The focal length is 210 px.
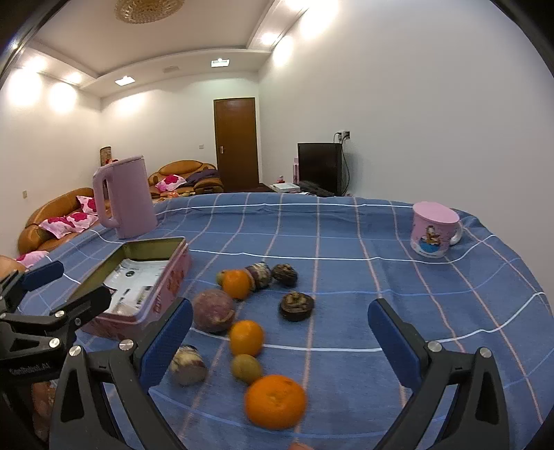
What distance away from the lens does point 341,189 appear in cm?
175.9

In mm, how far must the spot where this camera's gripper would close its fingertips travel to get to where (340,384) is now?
109

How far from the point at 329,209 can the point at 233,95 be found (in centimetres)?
451.4

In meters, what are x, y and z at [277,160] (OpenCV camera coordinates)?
(-0.031, -1.313, 3.427)

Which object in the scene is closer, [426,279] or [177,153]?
[426,279]

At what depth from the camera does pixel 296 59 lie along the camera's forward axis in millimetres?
2007

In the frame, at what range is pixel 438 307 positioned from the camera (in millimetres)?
216

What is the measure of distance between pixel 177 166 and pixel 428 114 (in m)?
3.990

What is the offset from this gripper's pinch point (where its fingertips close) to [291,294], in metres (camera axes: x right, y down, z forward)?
(0.012, 0.028, 0.110)

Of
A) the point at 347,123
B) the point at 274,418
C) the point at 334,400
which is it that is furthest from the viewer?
the point at 347,123

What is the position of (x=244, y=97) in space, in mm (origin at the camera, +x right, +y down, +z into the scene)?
(-758, -3012, 3782)

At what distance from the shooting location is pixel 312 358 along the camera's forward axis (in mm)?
182

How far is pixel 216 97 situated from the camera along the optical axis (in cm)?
360.2

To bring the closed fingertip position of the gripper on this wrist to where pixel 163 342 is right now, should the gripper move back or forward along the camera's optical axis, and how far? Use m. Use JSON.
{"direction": "back", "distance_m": 0.057}

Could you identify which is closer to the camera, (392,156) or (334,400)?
(334,400)

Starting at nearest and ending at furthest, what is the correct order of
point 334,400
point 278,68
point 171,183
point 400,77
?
point 334,400 < point 400,77 < point 278,68 < point 171,183

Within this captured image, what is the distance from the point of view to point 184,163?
365.4 centimetres

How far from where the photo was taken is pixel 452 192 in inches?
31.69

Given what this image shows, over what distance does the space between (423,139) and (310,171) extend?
1.234 metres

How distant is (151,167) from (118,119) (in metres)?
1.425

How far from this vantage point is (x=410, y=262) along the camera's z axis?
0.323 meters

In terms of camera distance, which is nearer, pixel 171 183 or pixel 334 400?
pixel 334 400

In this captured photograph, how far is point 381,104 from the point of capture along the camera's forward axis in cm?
111.7

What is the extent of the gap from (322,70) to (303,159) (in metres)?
1.013

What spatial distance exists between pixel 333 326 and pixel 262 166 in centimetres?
452.0

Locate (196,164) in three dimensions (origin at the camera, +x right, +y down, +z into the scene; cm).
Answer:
(-161.4, -143.5, 374.7)

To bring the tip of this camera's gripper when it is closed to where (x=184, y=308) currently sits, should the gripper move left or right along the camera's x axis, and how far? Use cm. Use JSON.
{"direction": "left", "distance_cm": 4.9}
